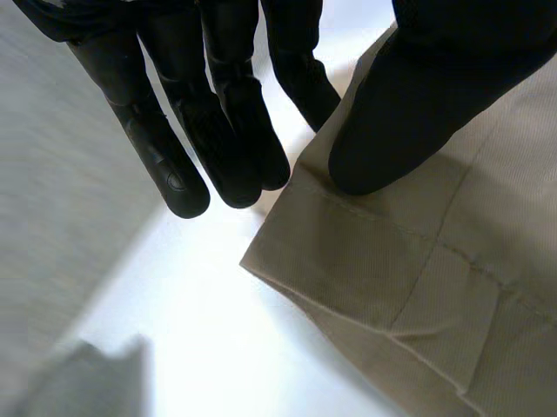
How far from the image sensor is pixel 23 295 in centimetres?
58.0

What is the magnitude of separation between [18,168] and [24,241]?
0.402 feet

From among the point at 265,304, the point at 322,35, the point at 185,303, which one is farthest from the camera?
the point at 322,35

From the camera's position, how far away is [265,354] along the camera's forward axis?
0.26m

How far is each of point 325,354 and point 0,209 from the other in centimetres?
58.9

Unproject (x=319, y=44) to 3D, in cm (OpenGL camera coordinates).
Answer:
(7.2, 29.8, -60.5)

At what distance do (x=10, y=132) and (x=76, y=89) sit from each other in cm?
12.5

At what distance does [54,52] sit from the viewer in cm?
56.1

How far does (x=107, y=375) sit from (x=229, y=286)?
18.1cm

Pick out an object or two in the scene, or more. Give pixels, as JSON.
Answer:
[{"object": "shorts", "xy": [419, 287]}]

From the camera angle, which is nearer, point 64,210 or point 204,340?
point 204,340

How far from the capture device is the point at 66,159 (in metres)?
0.59

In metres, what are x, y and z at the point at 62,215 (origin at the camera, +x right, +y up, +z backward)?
(-0.382, -0.006, -0.596)

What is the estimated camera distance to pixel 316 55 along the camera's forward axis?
58.5 cm

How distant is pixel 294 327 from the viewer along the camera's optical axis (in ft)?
0.84

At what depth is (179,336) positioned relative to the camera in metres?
0.35

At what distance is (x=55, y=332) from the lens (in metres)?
0.61

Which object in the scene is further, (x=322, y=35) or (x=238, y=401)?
(x=322, y=35)
